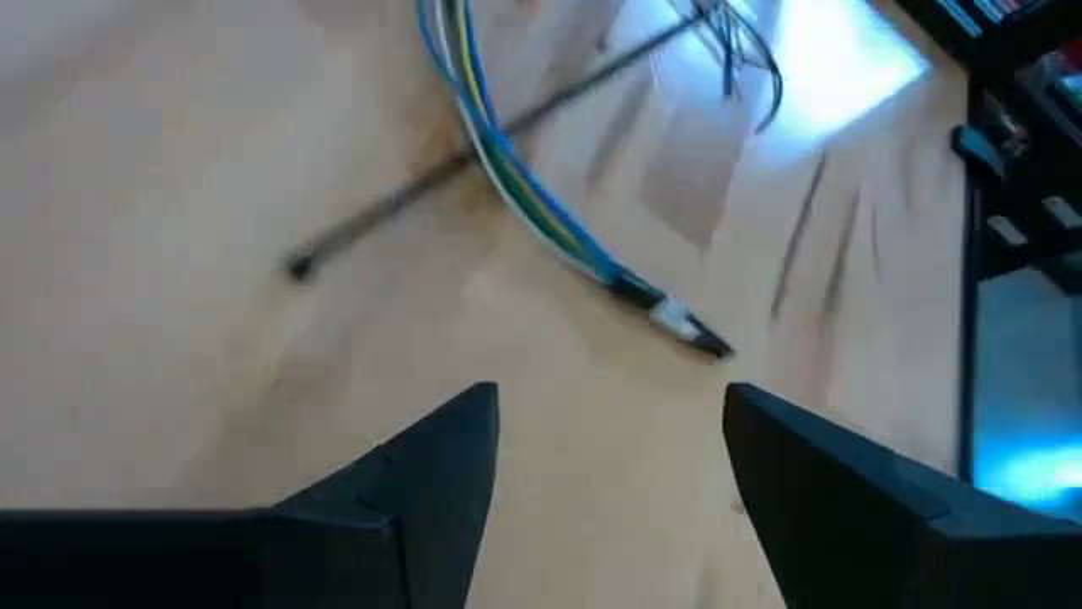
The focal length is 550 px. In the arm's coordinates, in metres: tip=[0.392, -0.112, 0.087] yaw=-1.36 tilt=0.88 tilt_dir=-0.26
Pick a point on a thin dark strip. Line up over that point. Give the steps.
Thin dark strip: pixel (355, 227)
Where the gripper would land: (437, 467)
Offset right in the image ≈ -0.039 m
Offset up in the image ≈ 0.084 m
Image right, in the arm's axes = (cos(yaw), sin(yaw)) = (cos(-1.36), sin(-1.36)) = (0.209, -0.978)
Image up, in the arm's axes = (-sin(yaw), cos(yaw)) = (0.978, 0.209)
Move = offset right × image right + offset up × image up = -0.039 × (0.209, -0.978) + 0.084 × (0.978, 0.209) = (0.074, 0.056) m
Goal = tip + move = (0.392, -0.112) + (0.074, 0.056) = (0.466, -0.056) m
Length of the move = √(0.074² + 0.056²) = 0.093 m
Lined up to begin with (within 0.02 m)? 0.093 ≥ 0.02, so no
